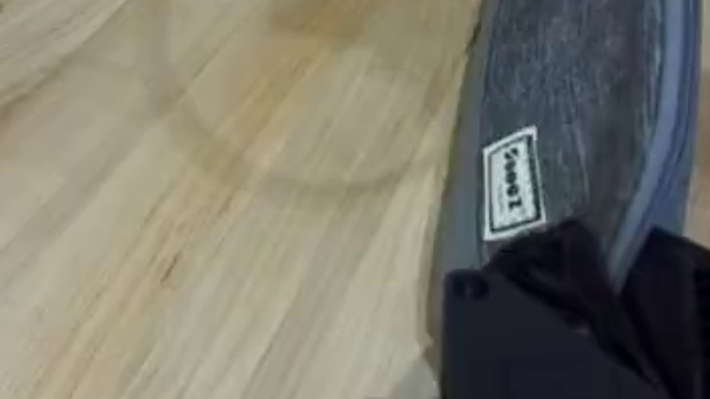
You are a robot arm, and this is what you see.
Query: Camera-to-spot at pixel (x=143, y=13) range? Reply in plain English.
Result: Close to 31.2 cm.
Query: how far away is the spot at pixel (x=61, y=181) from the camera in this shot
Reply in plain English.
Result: 25.8 cm.
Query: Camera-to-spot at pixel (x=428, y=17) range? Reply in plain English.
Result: That's 33.7 cm.
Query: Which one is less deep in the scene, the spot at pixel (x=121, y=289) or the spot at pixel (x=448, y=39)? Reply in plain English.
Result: The spot at pixel (x=121, y=289).
